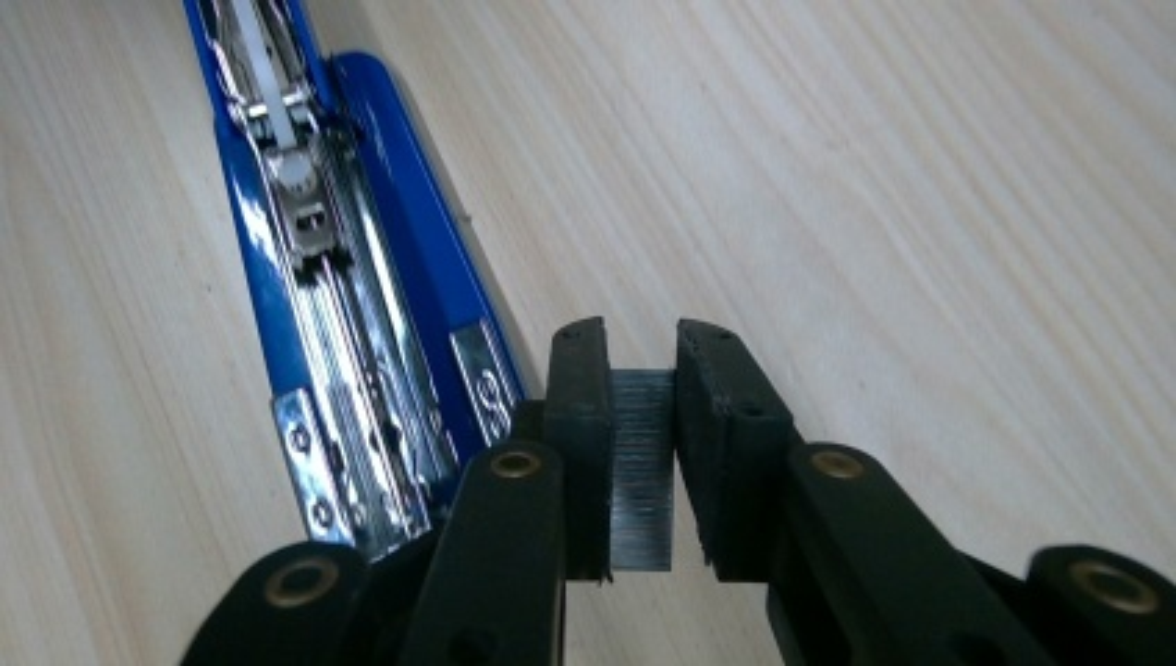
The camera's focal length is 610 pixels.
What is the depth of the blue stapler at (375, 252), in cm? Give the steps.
True span ≈ 5.1 cm
Edges: (251, 289), (459, 229)
Span in pixels = √((459 − 251)² + (289 − 229)²) = 216 px
Distance = focal length × true span ÷ span in pixels = 610 × 5.1 ÷ 216 = 14.4 cm
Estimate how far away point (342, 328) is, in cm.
13.6
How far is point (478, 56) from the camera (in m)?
0.17
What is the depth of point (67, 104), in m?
0.17
